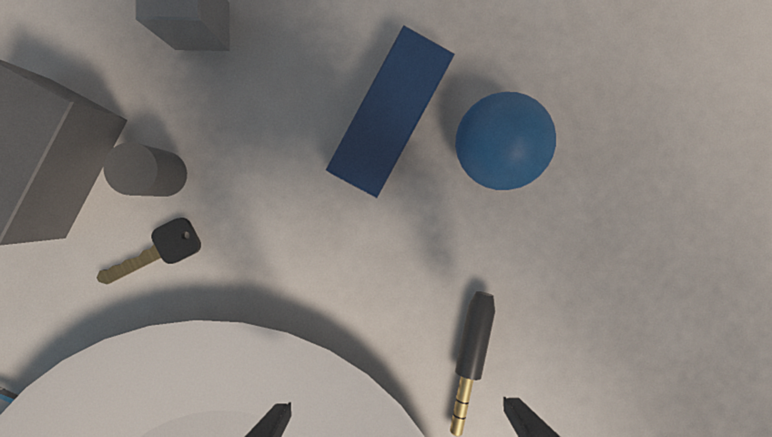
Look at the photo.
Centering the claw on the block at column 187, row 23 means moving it 0.08 m left and 0.15 m up.
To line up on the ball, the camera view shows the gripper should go up.
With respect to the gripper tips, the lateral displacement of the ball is 0.04 m right.
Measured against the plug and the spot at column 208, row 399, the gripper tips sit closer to the plug.
